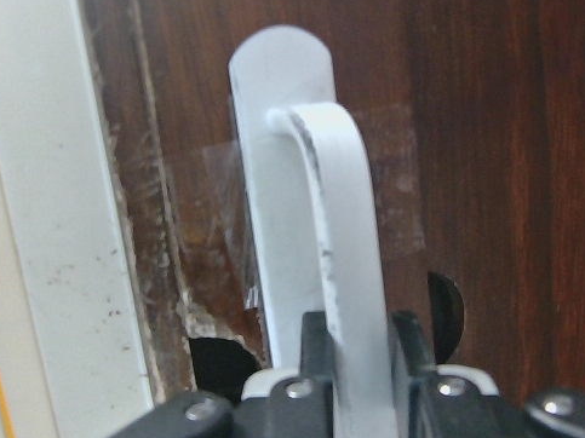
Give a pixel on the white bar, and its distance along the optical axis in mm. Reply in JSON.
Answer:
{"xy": [342, 222], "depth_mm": 136}

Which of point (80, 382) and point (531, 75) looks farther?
point (531, 75)

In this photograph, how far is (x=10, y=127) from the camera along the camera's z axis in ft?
0.516

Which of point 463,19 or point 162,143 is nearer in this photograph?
point 162,143

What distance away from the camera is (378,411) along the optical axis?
0.145 metres

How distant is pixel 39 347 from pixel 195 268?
0.050 meters

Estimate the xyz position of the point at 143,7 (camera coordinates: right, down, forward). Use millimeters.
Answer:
(-42, -59, 159)

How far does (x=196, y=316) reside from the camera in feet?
0.581

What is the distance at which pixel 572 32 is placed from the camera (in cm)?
20.6

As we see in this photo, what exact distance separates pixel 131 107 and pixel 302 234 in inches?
2.38

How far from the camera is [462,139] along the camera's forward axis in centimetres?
20.0

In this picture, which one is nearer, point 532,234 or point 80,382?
point 80,382

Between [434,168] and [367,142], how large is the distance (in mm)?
28

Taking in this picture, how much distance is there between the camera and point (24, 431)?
17.3 cm

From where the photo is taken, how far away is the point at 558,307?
224 millimetres

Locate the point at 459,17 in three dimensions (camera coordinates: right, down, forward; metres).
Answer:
(0.058, -0.070, 0.192)

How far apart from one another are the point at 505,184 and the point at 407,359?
109 mm

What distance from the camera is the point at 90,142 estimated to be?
162mm
